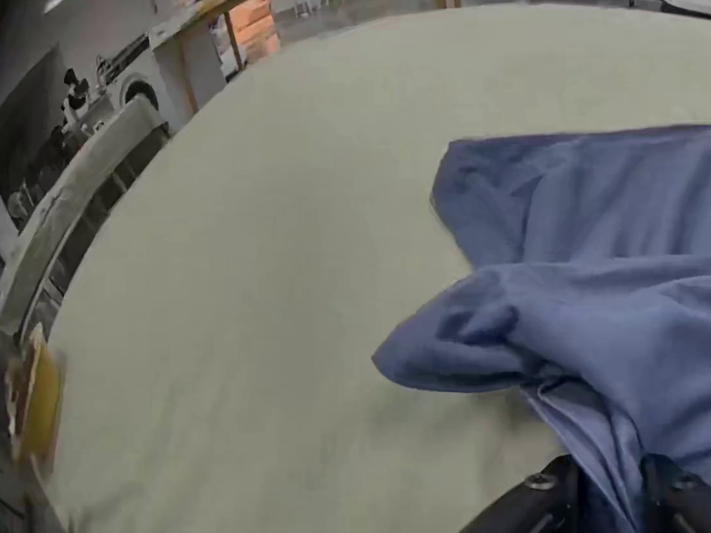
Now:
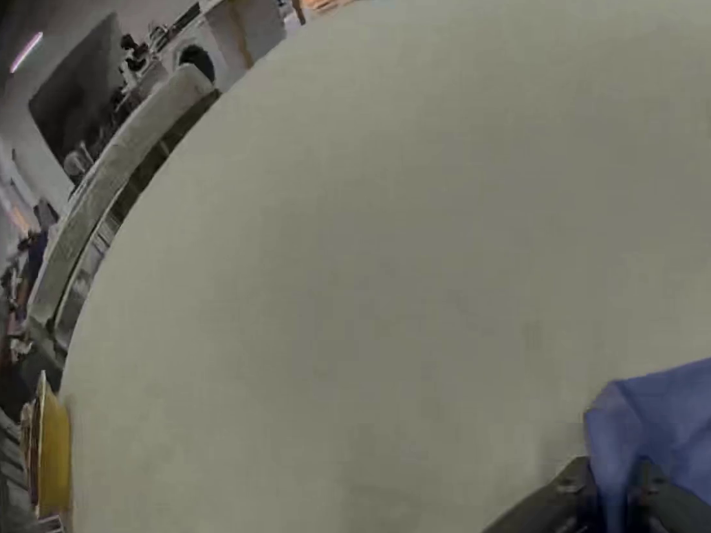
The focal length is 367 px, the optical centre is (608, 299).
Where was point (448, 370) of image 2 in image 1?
[425, 192]
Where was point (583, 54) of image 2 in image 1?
[495, 65]
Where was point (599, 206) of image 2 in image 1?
[503, 130]
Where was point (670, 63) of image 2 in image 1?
[551, 66]
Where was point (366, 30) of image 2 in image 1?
[326, 55]
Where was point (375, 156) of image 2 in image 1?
[365, 123]
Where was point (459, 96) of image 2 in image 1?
[416, 91]
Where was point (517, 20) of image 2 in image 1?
[448, 46]
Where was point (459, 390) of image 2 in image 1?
[431, 198]
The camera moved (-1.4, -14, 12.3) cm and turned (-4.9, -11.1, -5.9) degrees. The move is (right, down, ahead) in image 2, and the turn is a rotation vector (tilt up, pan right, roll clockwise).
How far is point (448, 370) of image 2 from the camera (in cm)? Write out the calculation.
Same point in image 1: (425, 192)
Lens distortion: too large to triangulate
Depth by eye ≈ 13.4 cm
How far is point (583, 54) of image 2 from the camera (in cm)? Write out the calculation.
Same point in image 1: (495, 65)
Lens distortion: too large to triangulate
Depth by eye ≈ 27.5 cm
